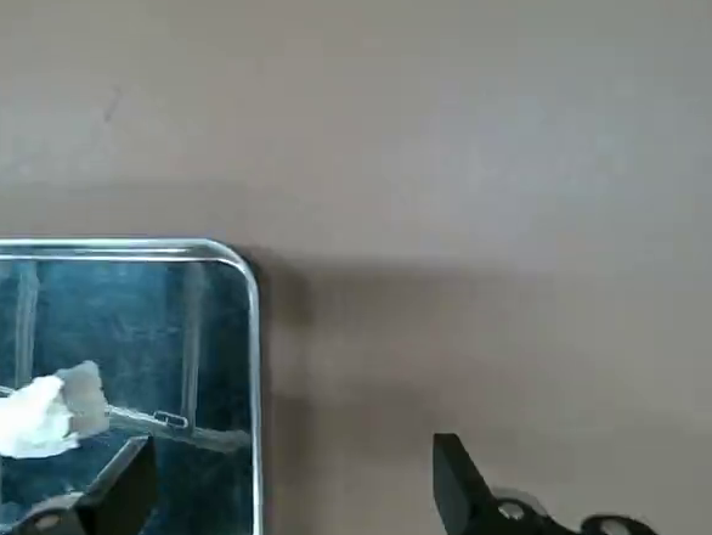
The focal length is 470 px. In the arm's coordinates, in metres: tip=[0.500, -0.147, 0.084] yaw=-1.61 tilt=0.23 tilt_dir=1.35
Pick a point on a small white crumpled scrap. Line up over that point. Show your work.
Small white crumpled scrap: at (46, 412)
Where the gripper would land: (344, 372)
Offset right in the picture ≈ -0.166 m
Offset up in the picture ≈ -0.029 m
Picture right, in the arm's axes = (cos(yaw), sin(yaw)) = (cos(-1.61), sin(-1.61)) = (-0.039, -0.999)
Picture up, in the arm's axes = (-sin(yaw), cos(yaw)) = (0.999, -0.039)
Move = offset right × picture right + offset up × picture up = -0.166 × (-0.039, -0.999) + (-0.029) × (0.999, -0.039) = (-0.022, 0.167) m
New position = tip + move = (0.500, -0.147) + (-0.022, 0.167) = (0.478, 0.020) m
Length of the move = √((-0.022)² + 0.167²) = 0.168 m
Already lined up (within 0.02 m)? 0.168 ≥ 0.02, so no
